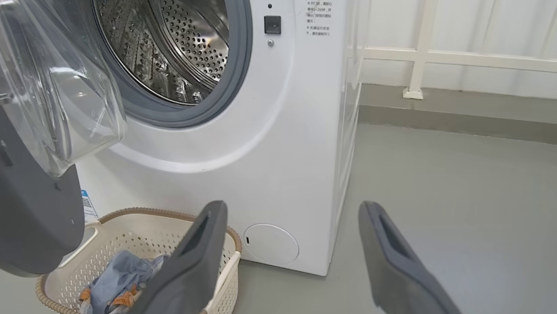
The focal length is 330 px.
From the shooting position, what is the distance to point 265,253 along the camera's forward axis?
0.621 meters

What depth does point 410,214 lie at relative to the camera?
78.9 cm

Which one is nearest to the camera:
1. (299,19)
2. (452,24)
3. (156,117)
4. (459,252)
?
(299,19)

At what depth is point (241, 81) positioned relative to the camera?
47.4 cm

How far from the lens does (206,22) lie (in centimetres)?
77.2

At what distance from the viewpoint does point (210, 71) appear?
0.806 metres

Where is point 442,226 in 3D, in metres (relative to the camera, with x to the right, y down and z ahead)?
(0.364, 0.153, 0.749)

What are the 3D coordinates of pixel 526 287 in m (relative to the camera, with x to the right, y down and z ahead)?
(0.452, 0.239, 0.604)

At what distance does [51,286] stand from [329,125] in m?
0.468

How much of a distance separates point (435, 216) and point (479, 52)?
0.701 meters

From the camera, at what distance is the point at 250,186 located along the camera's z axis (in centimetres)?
54.5

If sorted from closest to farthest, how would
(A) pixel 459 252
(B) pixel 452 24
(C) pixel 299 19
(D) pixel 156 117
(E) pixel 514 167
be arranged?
(C) pixel 299 19 → (D) pixel 156 117 → (A) pixel 459 252 → (E) pixel 514 167 → (B) pixel 452 24

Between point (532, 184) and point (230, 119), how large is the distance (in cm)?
83.3

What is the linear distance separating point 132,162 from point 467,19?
113.9cm

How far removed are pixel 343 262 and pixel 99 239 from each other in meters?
0.451

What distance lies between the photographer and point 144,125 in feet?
1.867

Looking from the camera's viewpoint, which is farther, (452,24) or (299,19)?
(452,24)

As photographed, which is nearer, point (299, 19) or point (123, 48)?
point (299, 19)

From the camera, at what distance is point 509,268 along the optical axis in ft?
2.109

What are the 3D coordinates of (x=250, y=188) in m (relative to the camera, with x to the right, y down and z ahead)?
(-0.047, 0.050, 0.548)

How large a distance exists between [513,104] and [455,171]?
1.548ft

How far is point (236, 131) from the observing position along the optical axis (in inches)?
20.28

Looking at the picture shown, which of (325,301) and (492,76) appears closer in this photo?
(325,301)
